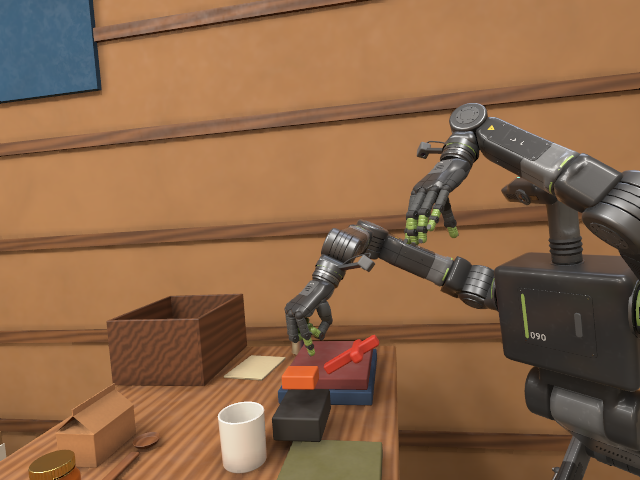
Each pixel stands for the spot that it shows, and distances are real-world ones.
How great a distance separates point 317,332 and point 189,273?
1.294 m

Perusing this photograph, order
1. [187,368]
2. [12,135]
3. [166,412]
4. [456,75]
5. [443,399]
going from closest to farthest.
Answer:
[166,412] → [187,368] → [456,75] → [443,399] → [12,135]

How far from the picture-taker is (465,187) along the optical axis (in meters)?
1.712

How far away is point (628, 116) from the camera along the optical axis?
1589 millimetres

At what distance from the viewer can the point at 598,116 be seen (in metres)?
1.606

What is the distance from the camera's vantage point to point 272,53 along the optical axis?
1.809 meters

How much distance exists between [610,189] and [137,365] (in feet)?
4.061

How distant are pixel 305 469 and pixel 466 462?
4.507 ft

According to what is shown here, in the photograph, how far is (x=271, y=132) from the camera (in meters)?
1.837

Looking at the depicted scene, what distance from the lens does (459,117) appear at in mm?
763

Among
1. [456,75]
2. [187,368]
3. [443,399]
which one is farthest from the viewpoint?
[443,399]

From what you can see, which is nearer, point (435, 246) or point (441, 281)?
point (441, 281)

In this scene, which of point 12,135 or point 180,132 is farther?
point 12,135

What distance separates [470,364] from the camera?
176.4 cm

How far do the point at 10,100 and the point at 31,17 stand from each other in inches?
16.05

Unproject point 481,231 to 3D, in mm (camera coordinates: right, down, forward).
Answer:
(673, -35, 1715)

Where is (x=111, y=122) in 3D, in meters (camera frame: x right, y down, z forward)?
(-0.997, -0.562, 1.968)

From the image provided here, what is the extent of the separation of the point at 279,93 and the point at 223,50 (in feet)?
1.071

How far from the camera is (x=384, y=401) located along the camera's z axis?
1.031 meters

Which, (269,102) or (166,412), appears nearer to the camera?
(166,412)

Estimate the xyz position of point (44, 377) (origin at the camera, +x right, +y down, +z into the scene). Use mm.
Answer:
(-1437, 717, 2147)

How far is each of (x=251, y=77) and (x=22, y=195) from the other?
1.325m

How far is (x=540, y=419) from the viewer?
173.2 cm
